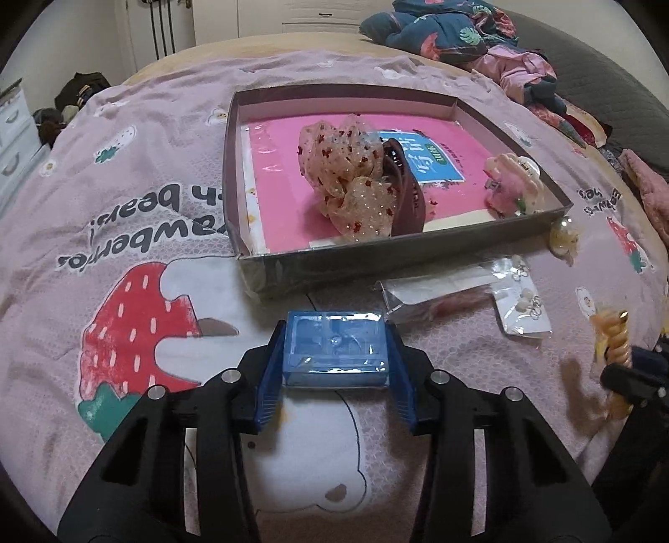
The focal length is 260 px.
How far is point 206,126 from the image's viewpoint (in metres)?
0.218

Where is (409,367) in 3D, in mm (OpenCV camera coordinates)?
(27, 36, 84)

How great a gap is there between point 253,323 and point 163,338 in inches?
2.01

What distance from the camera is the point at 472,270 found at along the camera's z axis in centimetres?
13.9

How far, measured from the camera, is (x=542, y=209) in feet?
0.634

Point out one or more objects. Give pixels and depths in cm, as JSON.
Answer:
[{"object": "shallow dark tray", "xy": [401, 250], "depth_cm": 12.1}, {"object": "sheer dotted scrunchie", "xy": [351, 179], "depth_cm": 15.2}, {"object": "small blue box", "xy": [335, 348], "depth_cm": 9.7}, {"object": "pale pink clip", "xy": [512, 183], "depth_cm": 17.2}, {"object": "purple strawberry bed cover", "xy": [125, 233], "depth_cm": 14.1}]

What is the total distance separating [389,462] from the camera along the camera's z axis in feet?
0.287

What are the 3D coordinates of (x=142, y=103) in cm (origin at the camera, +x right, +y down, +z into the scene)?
(-31.6, -26.9, 27.0)

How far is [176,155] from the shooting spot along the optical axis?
0.611 ft

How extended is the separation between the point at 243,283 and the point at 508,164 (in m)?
0.259

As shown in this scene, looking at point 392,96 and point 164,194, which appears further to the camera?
point 392,96

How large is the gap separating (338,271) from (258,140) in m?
0.172

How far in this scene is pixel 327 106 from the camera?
25.7 centimetres

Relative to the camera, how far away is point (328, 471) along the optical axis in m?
0.084

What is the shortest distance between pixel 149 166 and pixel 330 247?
7.76 inches

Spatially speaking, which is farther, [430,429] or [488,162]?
[488,162]

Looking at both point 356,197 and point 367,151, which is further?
point 367,151

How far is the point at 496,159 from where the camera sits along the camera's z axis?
213mm
